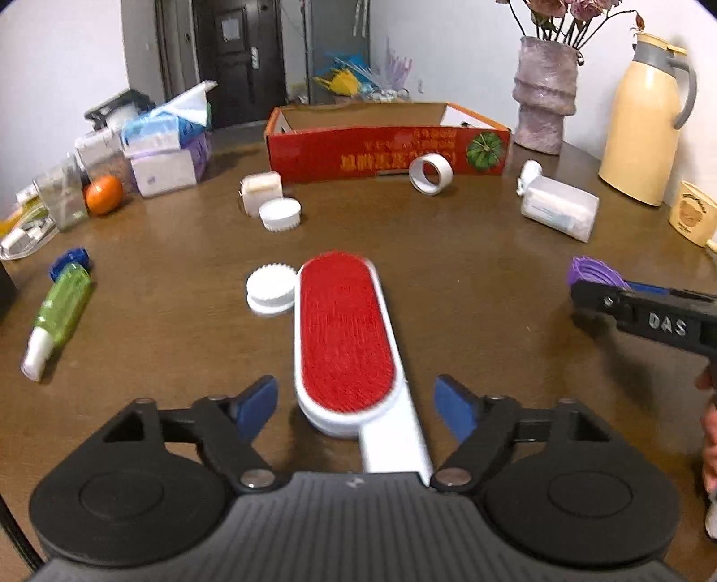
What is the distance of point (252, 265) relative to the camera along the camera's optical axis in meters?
0.277

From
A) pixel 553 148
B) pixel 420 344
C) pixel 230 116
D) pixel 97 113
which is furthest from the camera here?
pixel 230 116

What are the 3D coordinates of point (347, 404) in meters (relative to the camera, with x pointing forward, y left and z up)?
(0.139, 0.004, -0.045)

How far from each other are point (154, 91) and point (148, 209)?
117.72 inches

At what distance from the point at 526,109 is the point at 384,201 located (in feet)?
1.445

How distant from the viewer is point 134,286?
0.261 m

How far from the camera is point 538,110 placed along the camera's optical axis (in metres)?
0.503

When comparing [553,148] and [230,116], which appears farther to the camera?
[230,116]

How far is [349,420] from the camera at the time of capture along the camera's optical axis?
0.135 m

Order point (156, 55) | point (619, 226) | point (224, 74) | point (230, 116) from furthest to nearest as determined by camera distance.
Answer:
point (230, 116) → point (224, 74) → point (156, 55) → point (619, 226)

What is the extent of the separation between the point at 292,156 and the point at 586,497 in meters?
0.410

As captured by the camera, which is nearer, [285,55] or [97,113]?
[97,113]

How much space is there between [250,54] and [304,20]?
1.794 metres

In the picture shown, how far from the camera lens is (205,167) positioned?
0.495 m

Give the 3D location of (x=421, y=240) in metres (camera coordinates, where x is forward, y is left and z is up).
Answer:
(0.297, -0.058, 0.052)

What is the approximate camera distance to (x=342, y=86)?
220.4 centimetres

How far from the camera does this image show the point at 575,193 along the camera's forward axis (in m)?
0.302

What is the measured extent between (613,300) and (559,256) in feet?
0.457

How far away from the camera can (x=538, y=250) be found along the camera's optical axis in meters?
0.286

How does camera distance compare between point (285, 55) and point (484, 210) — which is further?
point (285, 55)

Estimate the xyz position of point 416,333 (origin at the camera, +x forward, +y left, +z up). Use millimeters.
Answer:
(215, -38, -23)

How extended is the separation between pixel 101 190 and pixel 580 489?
0.569 m

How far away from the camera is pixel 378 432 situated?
13.2 centimetres
